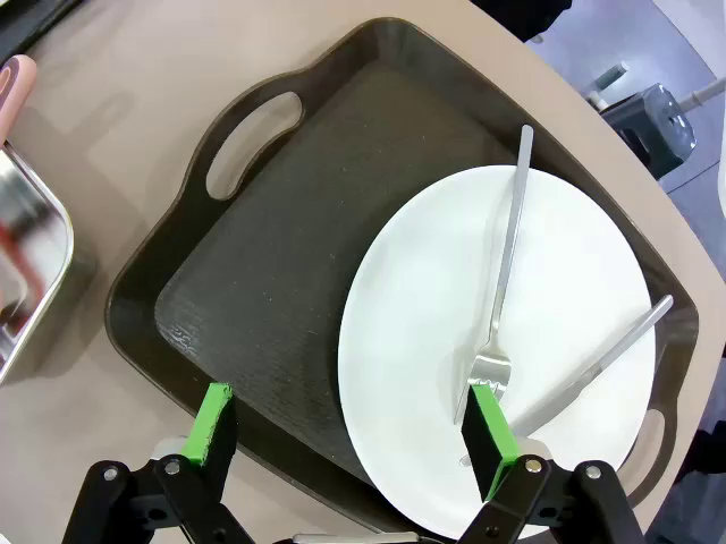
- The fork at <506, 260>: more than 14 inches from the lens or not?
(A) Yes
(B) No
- (B) No
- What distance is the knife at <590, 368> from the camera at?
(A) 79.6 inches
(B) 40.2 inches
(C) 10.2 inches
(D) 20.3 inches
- (C) 10.2 inches
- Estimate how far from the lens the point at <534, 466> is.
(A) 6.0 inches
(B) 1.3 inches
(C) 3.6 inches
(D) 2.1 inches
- (C) 3.6 inches
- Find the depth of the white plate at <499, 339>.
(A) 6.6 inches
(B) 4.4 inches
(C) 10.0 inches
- (C) 10.0 inches
